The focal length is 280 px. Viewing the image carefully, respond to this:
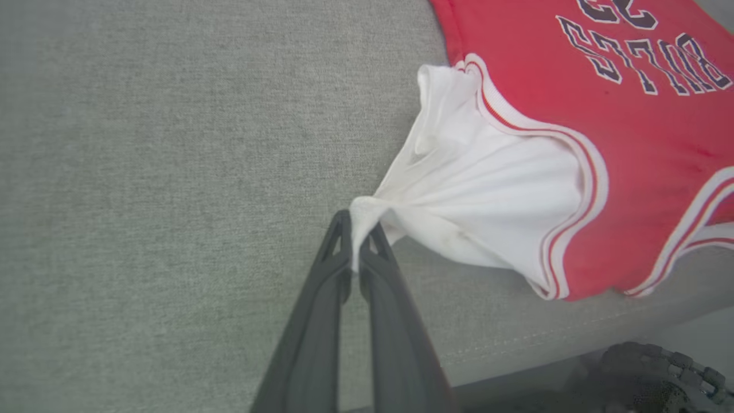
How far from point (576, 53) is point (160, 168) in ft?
0.865

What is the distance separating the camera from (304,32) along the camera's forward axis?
0.178 m

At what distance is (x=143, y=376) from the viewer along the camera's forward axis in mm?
116

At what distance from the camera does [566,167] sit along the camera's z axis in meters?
0.141

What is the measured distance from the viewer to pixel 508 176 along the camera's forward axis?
137 millimetres

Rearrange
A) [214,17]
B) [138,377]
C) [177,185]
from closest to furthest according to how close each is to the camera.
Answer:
[138,377], [177,185], [214,17]

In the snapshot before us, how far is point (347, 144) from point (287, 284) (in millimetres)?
80

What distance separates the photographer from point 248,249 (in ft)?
0.446

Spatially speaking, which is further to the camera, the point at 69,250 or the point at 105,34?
the point at 105,34

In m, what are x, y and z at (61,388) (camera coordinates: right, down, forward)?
(-0.131, 0.082, 0.111)

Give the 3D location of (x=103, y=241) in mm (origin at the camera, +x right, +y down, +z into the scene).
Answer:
(-124, 20, 129)

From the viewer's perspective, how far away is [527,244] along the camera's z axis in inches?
5.56

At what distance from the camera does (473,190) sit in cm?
13.5

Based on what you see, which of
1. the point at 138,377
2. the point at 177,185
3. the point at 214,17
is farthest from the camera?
the point at 214,17

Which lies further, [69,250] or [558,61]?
[558,61]

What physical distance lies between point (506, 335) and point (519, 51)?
0.173 metres

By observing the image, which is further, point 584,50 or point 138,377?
point 584,50

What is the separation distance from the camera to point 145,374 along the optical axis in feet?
0.384

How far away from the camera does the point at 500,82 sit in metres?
0.165

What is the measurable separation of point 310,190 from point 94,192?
0.107 m

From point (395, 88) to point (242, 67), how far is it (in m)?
0.092

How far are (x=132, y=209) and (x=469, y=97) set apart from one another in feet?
0.604

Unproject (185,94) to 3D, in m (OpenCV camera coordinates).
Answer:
(-0.100, -0.058, 0.155)
